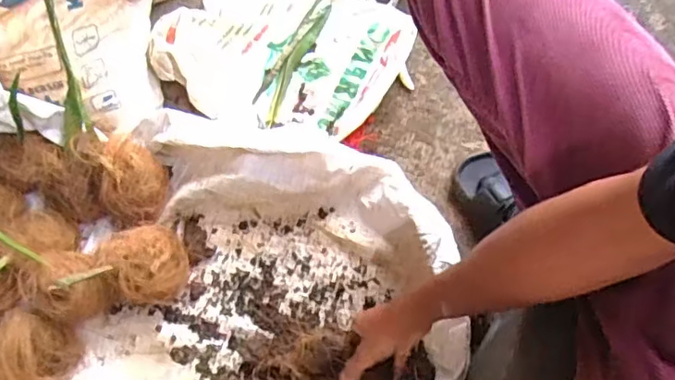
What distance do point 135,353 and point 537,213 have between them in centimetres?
52.9

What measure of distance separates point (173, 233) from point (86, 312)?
5.55 inches

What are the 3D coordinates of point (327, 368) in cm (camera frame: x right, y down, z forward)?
(-1.2, 21.4, 68.6)

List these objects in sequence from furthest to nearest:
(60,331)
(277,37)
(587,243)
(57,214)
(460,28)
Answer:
1. (277,37)
2. (57,214)
3. (60,331)
4. (460,28)
5. (587,243)

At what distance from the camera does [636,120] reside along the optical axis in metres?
0.45

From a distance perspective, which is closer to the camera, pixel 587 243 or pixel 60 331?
pixel 587 243

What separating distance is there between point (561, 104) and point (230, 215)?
0.47 m

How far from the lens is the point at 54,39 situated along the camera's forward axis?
66.9 centimetres

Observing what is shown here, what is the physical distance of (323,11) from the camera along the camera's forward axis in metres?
0.87

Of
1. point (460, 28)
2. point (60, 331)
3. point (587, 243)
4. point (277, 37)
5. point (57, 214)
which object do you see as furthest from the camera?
point (277, 37)

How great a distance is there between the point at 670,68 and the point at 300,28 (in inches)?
21.24

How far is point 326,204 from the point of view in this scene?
0.78m

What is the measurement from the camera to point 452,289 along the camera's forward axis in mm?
516

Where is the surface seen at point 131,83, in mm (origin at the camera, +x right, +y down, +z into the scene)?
(-286, -148, 775)

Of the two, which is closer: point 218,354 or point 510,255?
point 510,255

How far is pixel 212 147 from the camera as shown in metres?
0.72

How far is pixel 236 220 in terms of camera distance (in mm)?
782

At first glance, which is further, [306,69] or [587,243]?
[306,69]

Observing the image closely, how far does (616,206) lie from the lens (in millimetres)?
395

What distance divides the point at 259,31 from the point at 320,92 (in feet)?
0.41

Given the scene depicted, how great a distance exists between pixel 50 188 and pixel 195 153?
7.29 inches

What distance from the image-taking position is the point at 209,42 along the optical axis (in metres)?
0.80

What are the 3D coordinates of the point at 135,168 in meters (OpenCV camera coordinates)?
(-0.259, -0.027, 0.717)
